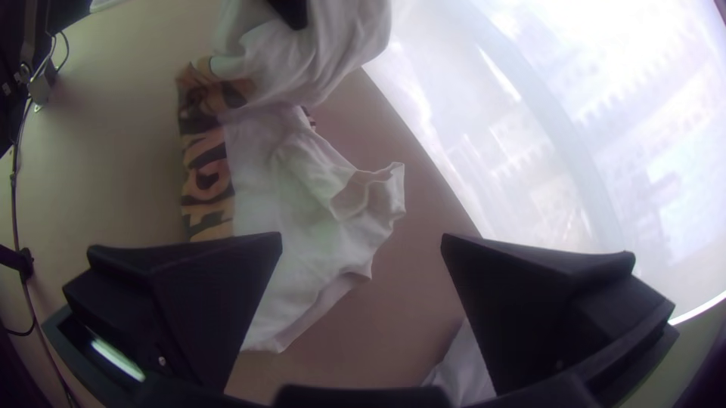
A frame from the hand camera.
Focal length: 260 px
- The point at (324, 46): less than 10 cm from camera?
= No.
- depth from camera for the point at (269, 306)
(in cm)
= 20.2
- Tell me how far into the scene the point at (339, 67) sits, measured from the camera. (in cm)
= 20.9
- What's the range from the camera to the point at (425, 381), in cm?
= 27.4
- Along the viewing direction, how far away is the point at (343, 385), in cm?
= 24.3
